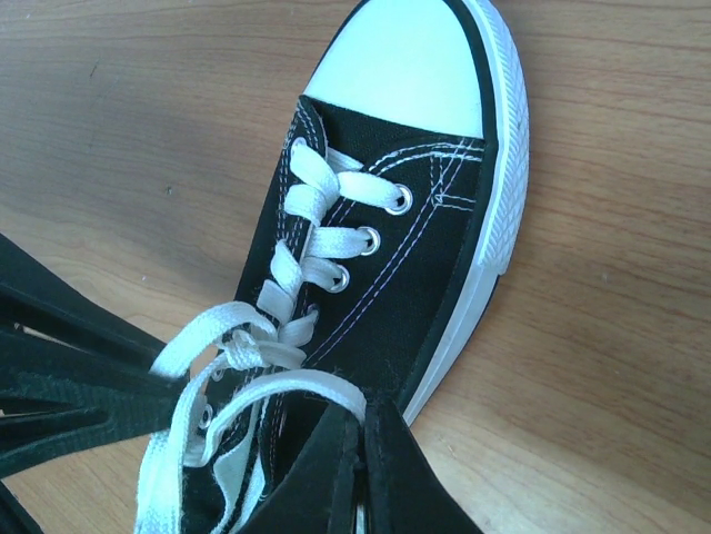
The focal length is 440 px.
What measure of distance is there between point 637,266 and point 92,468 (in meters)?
0.272

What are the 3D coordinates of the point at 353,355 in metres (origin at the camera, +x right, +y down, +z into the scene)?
(-0.001, 0.029, 0.143)

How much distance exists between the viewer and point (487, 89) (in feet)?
0.426

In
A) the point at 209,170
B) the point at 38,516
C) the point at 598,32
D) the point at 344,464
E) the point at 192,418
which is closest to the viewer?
the point at 344,464

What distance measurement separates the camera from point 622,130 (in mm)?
139

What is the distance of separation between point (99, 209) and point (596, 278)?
270 mm

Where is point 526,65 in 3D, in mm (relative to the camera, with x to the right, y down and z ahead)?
(62, -73, 157)

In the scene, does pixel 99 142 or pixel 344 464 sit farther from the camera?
pixel 99 142

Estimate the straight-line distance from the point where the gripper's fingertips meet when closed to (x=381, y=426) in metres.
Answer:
0.022

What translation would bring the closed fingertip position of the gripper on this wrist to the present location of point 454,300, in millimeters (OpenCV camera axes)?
(29, -23, 37)

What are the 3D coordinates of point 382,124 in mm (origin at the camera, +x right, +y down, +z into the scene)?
(8, -45, 137)

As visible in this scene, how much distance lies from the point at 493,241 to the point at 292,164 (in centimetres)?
6.9

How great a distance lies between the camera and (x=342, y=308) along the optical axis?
5.70 inches

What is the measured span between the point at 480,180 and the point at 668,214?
58 mm

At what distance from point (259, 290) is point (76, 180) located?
209 mm

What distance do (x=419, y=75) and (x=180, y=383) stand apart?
0.115 metres

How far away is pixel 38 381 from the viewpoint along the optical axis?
10.3 cm

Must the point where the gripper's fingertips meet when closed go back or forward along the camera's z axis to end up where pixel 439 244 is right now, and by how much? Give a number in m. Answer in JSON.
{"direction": "forward", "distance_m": 0.037}

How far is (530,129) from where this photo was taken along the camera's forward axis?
153 millimetres

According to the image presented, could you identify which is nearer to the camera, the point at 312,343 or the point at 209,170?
the point at 312,343

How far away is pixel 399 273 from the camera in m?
0.137

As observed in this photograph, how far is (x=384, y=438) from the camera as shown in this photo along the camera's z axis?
0.071 metres

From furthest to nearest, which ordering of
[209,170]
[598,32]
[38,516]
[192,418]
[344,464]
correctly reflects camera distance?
[38,516]
[209,170]
[598,32]
[192,418]
[344,464]

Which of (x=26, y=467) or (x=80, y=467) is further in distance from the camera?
(x=80, y=467)

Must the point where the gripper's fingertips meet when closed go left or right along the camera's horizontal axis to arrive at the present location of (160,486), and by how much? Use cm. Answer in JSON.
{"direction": "left", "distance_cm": 5.3}

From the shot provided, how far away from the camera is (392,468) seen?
2.42 inches

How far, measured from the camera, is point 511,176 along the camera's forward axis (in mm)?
132
